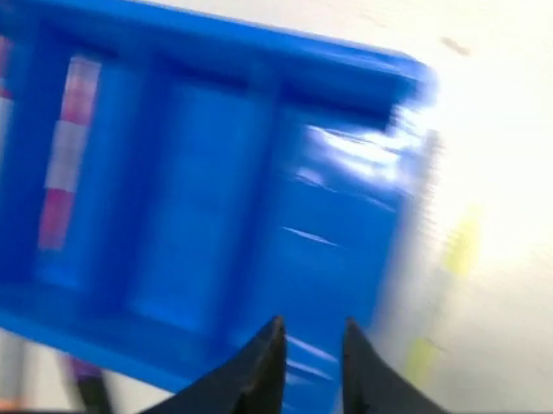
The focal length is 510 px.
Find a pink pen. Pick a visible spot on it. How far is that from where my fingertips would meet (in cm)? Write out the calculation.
Where the fingertips would meet: pixel (312, 328), depth ≈ 14.9 cm
Pink pen: pixel (83, 71), depth ≈ 36.5 cm
Ahead = object depth - fingertip depth = 36.5 - 14.9 = 21.6 cm
Right of the fingertips ≈ -17.7 cm
Down from the fingertips ≈ -16.3 cm
Total distance = √(ahead² + right² + down²) = √(21.6² + (-17.7)² + (-16.3)²) = 32.3 cm
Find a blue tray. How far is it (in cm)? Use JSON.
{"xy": [252, 164], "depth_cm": 34.4}
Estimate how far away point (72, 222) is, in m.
0.377
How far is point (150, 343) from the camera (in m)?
0.310
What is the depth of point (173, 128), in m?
0.358
